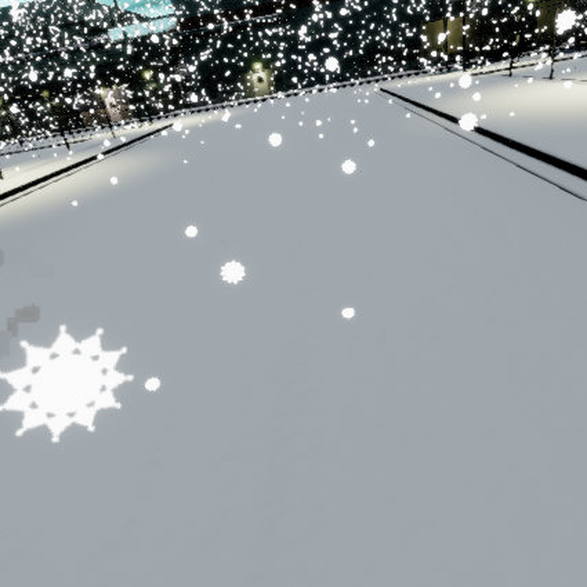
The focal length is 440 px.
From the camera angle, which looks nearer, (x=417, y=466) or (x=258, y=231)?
(x=417, y=466)

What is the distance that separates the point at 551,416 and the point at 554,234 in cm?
352

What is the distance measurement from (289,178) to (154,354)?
24.8 feet

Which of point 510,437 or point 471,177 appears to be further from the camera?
point 471,177

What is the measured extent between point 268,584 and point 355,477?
2.74 ft

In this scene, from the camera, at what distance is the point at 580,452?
9.14 ft

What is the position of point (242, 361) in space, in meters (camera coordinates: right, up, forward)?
(-0.50, -0.67, 4.38)

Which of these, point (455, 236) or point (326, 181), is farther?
point (326, 181)

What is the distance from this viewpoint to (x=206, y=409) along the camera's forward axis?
3814 mm

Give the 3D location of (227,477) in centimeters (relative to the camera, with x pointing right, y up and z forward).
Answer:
(-46, -130, 313)

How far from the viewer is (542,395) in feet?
10.7

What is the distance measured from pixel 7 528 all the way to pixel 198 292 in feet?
11.3

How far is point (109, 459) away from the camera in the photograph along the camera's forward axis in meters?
3.50

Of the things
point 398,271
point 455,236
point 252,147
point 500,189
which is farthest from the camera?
point 252,147

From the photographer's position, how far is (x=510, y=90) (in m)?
18.0

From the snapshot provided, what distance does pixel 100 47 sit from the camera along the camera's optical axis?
4820cm

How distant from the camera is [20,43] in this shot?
5132cm

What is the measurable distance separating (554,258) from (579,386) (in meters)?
2.34

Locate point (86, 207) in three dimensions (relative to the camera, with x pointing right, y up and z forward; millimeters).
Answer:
(-5641, 2339, 12290)

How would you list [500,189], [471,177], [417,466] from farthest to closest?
[471,177] → [500,189] → [417,466]

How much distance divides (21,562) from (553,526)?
3.21 metres

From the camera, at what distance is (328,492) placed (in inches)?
113

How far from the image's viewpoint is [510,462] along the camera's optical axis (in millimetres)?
2806
